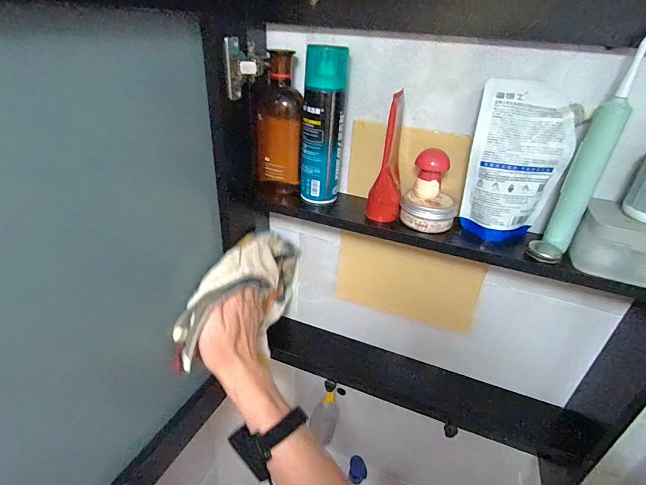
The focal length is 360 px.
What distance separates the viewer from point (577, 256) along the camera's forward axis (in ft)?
1.28

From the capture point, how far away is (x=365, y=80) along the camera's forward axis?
44.3 centimetres

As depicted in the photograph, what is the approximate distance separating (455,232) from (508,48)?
21.0cm

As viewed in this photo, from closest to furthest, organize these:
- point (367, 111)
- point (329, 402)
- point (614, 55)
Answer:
point (614, 55) < point (367, 111) < point (329, 402)

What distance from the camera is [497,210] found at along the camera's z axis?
0.41 metres

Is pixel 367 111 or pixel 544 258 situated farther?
pixel 367 111

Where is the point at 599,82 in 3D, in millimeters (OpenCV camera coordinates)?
(279, -161, 360)

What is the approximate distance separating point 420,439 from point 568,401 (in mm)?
425

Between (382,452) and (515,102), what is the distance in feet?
2.69

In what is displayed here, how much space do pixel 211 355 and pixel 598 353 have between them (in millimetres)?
515

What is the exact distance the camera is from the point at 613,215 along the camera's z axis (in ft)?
1.22

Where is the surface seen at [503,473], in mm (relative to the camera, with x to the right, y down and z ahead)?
(392, 500, 772)

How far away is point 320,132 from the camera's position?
1.446ft

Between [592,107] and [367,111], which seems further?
[367,111]

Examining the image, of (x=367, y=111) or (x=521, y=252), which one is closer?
(x=521, y=252)

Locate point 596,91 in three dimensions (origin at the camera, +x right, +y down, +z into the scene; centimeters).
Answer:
(27.7, -15.3, 36.2)

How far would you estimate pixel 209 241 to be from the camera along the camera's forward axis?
457mm

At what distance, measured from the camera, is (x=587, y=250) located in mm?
381

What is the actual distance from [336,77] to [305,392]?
1.990 feet

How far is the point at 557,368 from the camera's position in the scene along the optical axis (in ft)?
1.81

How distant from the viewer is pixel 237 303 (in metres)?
0.45

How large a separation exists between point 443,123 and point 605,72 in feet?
0.52

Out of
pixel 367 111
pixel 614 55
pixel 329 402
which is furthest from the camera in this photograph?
pixel 329 402
